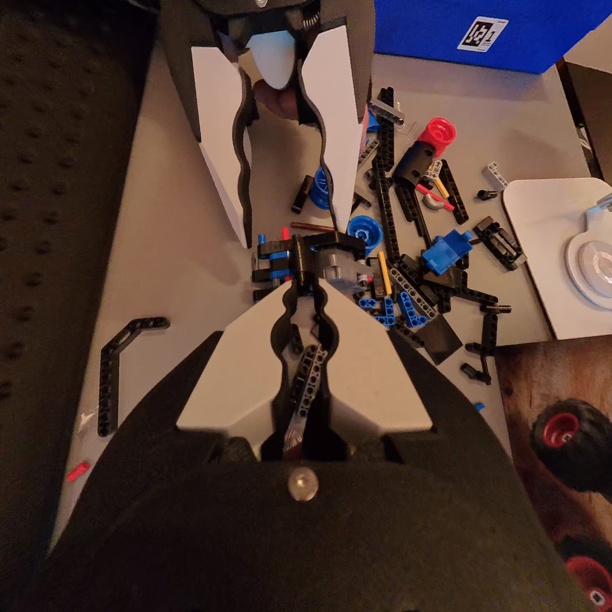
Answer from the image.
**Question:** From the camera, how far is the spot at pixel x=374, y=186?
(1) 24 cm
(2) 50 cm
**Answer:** 1

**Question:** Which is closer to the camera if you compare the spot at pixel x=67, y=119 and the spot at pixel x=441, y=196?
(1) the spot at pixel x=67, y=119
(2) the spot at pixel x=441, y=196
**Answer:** 1

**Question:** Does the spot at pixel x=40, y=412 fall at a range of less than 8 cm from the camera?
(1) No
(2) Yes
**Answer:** 1

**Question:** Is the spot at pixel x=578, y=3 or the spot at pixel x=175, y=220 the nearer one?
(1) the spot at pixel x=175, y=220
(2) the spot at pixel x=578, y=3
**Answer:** 1

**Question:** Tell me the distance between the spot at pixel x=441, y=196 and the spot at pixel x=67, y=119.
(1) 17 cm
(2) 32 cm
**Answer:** 2

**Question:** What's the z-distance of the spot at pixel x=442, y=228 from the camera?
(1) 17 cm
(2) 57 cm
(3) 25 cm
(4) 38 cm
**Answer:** 3

